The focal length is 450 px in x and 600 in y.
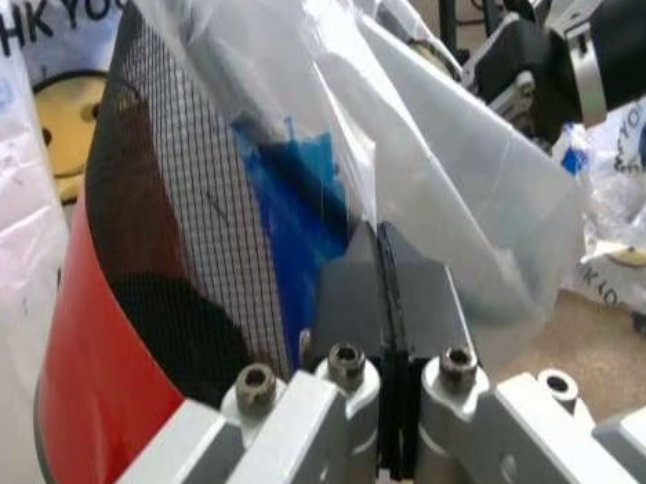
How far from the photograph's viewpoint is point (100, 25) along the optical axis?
41.9 cm

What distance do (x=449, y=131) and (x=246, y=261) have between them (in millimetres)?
80

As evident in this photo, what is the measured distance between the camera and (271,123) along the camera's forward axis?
143 millimetres

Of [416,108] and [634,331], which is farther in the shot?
[634,331]

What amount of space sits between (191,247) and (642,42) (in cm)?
25.6

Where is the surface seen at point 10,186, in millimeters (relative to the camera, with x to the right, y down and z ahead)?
(-237, -31, 350)

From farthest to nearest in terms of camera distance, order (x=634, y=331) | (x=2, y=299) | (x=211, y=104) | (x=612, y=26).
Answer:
(x=634, y=331), (x=2, y=299), (x=612, y=26), (x=211, y=104)

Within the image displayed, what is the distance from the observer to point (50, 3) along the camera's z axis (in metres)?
0.40

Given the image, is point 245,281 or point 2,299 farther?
point 2,299

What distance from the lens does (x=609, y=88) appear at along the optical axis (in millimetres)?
257

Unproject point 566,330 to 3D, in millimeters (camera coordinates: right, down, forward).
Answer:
(399, 108, 715)

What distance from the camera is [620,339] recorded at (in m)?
0.67

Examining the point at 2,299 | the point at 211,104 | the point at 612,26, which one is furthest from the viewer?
the point at 2,299

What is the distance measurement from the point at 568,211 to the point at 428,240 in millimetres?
70

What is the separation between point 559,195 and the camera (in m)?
0.18

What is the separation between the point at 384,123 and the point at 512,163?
0.192 feet

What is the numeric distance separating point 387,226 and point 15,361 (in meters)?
0.34

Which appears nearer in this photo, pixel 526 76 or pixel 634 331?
pixel 526 76

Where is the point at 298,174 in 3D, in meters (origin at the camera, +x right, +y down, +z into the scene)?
(-0.007, -0.016, 0.145)

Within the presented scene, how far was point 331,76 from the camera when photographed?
0.14 metres

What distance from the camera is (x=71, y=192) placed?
424 millimetres

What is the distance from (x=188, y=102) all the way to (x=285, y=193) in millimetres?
39

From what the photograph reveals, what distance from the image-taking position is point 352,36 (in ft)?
0.47
